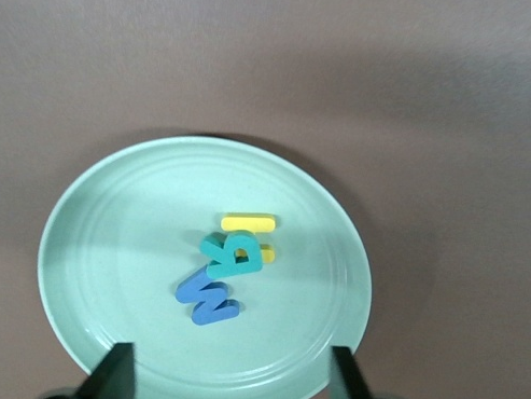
- How far forward of the tool tip is the mint green plate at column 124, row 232, along the tool axis? Report lengths in mm.
- Roughly 97 mm.
- The gripper needs to line up with the mint green plate; what side-to-side move does that take? Report lengths in mm.
- Left 72 mm.
